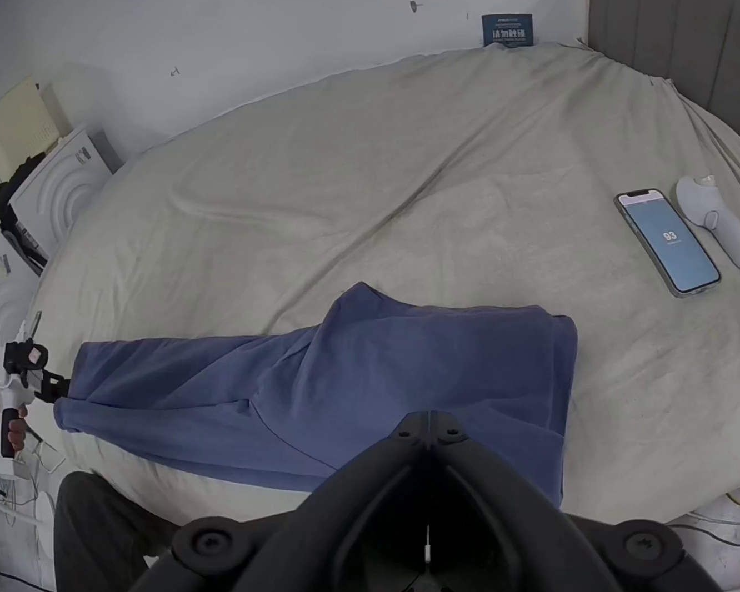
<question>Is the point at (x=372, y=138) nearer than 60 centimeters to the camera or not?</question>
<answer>Yep.</answer>
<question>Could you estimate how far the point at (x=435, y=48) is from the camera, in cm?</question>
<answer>That's 78 centimeters.</answer>
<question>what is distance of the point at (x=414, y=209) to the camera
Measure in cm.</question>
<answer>Looks like 35 centimeters.</answer>
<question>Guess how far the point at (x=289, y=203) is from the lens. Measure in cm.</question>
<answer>About 42 centimeters.</answer>
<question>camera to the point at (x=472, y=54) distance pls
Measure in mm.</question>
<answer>The camera is 595 millimeters from the point at (x=472, y=54).</answer>
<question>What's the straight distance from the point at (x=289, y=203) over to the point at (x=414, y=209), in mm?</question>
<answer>It comes to 179 millimeters.</answer>
